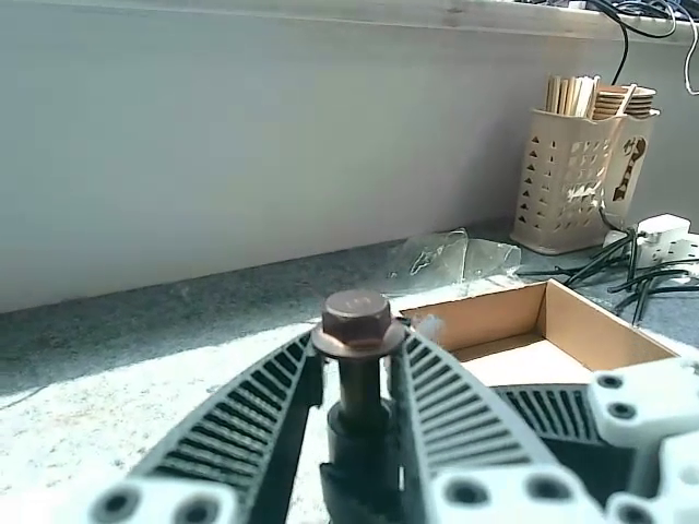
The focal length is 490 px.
From the viewpoint of this photo, the spot at pixel (x=689, y=402) is 0.104 meters away.
Seen from the camera, the spot at pixel (x=193, y=217) lies at a depth of 0.474 meters.
Compared with the spot at pixel (x=240, y=199), the spot at pixel (x=672, y=254) is farther from the lens by 0.075 meters.
Of the pair the spot at pixel (x=468, y=156) and the spot at pixel (x=129, y=345), the one farther out is the spot at pixel (x=468, y=156).
The z-distance from the camera to the spot at pixel (x=151, y=329) is 0.409 meters.
The spot at pixel (x=129, y=345) lies at a distance from the spot at pixel (x=672, y=254) of about 0.574 meters.
